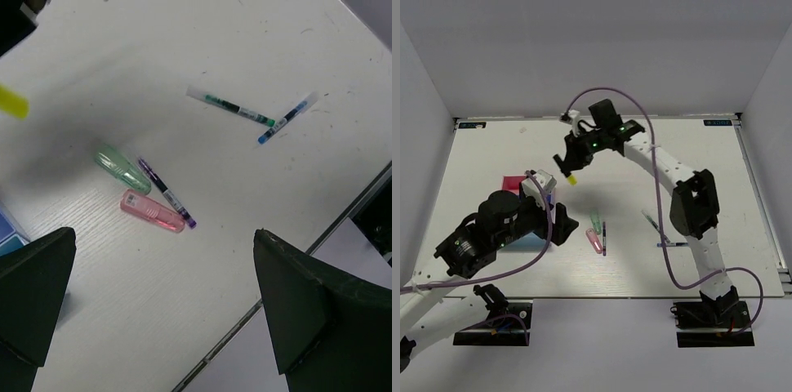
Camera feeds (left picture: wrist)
The camera is separated from the purple pen at pixel [165, 192] by 42 cm.
In the left-right direction, the pastel green highlighter at pixel [122, 168] is displaced from the claw by 6 cm to the left.
In this image, the depth of the pastel green highlighter at pixel [122, 168] is roughly 41 cm.
